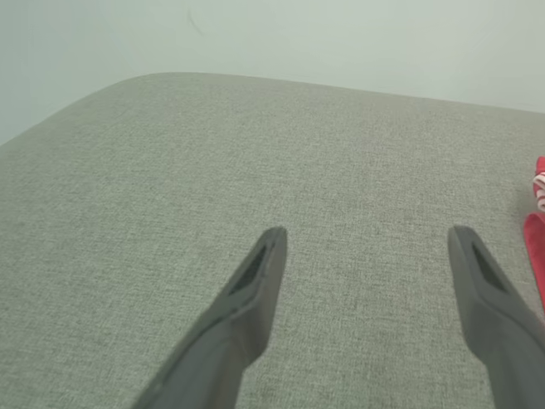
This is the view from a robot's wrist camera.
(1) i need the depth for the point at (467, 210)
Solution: 0.245 m
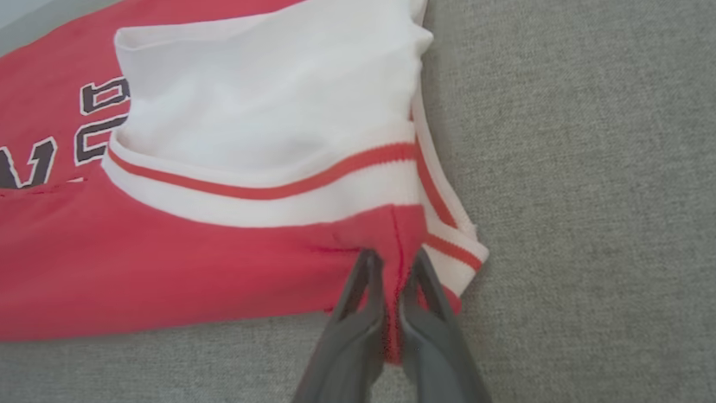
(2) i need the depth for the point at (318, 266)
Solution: 0.133 m
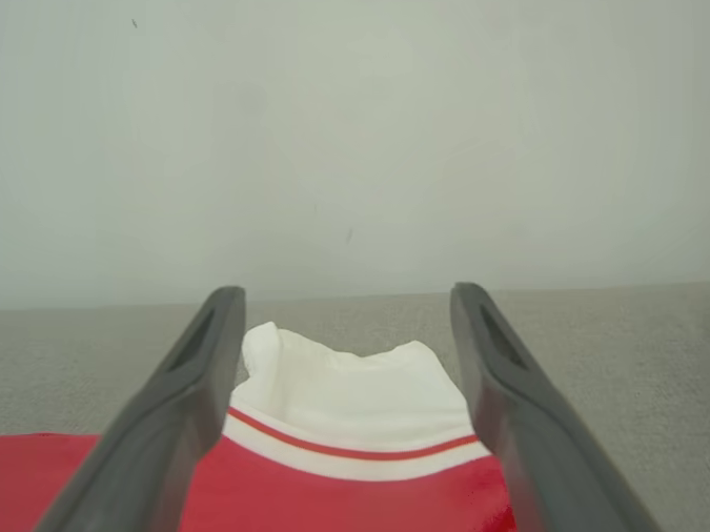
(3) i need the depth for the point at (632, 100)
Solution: 0.478 m
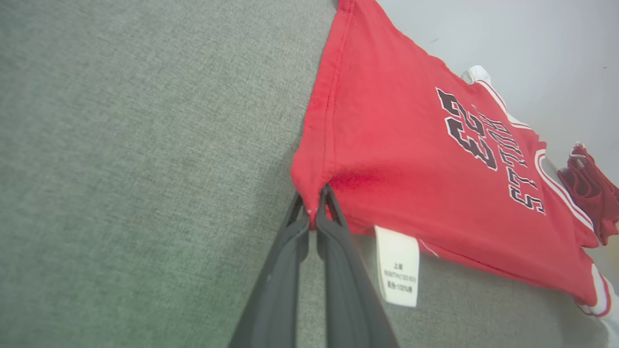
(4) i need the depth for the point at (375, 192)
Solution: 0.148 m
